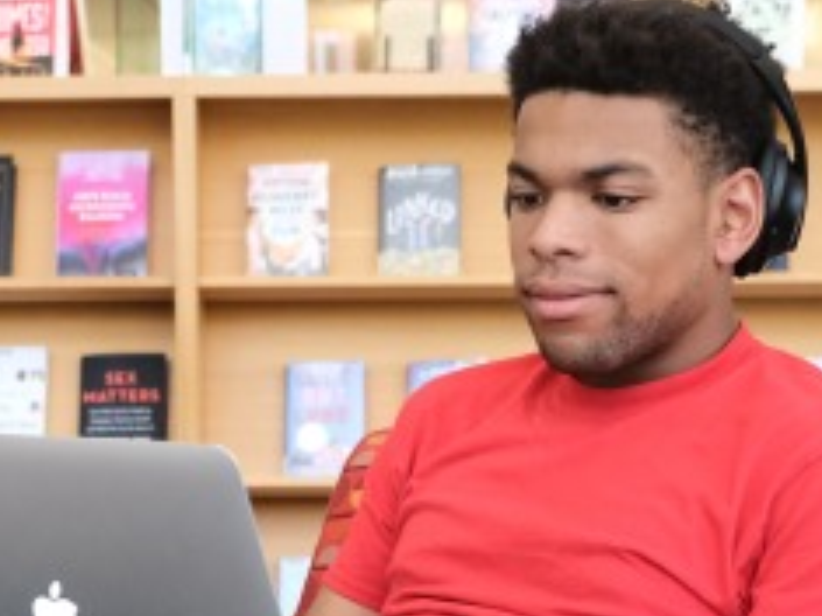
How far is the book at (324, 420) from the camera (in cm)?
417.2
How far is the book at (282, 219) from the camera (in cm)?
414.5
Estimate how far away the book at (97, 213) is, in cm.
411.3
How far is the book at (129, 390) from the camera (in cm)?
414.1
